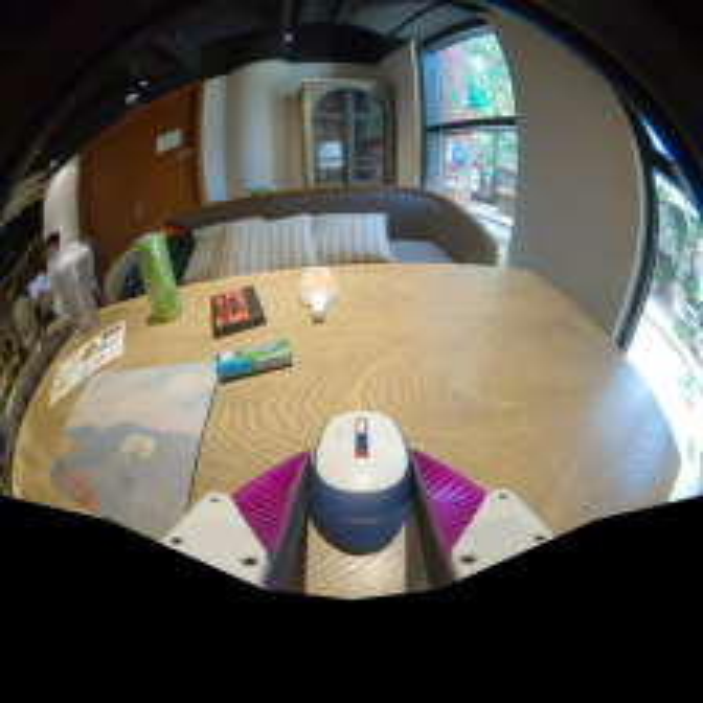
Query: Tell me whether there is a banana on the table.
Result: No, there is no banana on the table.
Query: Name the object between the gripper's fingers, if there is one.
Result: A white and blue computer mouse is between the gripper's fingers.
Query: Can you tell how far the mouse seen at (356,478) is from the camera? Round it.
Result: 12 cm.
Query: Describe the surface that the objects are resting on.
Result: The objects are resting on a light brown wooden table with a visible grain pattern.
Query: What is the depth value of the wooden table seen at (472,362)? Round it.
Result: 29 cm.
